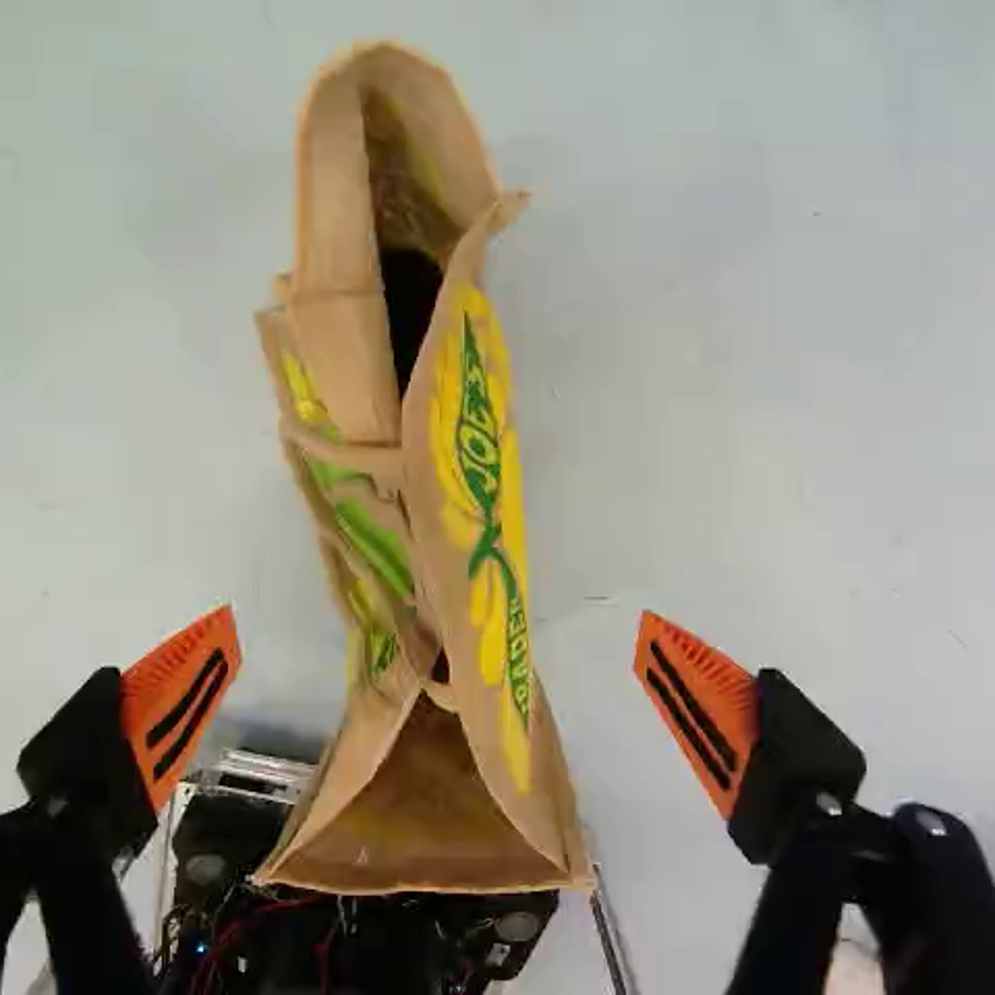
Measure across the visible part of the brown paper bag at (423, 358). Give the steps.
True size ≈ 43.0 cm
Endpoints: (423, 59), (423, 888)
Size in pixels = 888 - 59 = 829 px
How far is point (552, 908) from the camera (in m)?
0.61
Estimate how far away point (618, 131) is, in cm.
45.2
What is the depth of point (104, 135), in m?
0.45
